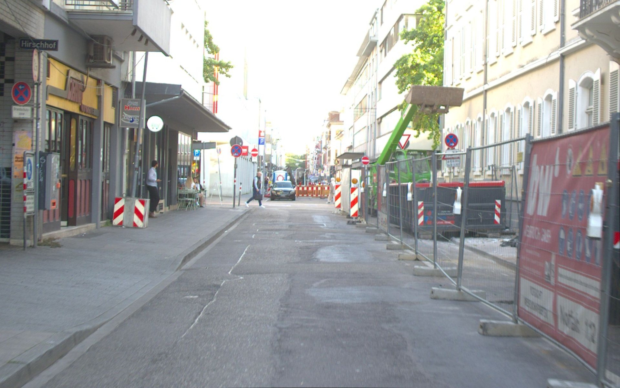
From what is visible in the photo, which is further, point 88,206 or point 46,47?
point 88,206

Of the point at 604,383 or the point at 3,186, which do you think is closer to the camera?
the point at 604,383

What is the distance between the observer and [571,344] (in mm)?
8963

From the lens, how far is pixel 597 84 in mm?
26856

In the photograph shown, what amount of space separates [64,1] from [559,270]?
47.4ft

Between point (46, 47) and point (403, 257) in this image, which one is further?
point (403, 257)

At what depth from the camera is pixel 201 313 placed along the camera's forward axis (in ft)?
40.9

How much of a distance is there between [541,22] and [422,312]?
2269cm

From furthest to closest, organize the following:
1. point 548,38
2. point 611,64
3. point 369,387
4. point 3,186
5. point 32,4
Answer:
point 548,38 → point 611,64 → point 3,186 → point 32,4 → point 369,387

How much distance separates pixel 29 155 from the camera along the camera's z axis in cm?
2010

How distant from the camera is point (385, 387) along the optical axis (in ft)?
26.1

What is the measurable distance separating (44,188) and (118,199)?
29.7 ft

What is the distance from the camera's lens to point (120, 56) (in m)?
25.1

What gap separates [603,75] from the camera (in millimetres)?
25688

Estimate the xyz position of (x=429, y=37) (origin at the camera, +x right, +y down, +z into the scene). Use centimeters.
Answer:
(776, -970, 7074)

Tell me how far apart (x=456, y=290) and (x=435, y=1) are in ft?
186

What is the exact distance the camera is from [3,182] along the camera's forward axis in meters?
20.4

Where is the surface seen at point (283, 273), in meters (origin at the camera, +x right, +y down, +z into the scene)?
(-0.40, 1.34, 17.90)

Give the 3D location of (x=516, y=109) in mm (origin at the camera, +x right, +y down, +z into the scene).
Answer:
(6899, -2646, 36669)

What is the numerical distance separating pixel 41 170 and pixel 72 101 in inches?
134

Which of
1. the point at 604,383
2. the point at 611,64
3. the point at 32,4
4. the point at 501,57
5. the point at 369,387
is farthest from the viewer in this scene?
the point at 501,57

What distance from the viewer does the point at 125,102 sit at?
29.3 meters

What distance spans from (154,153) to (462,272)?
18176mm
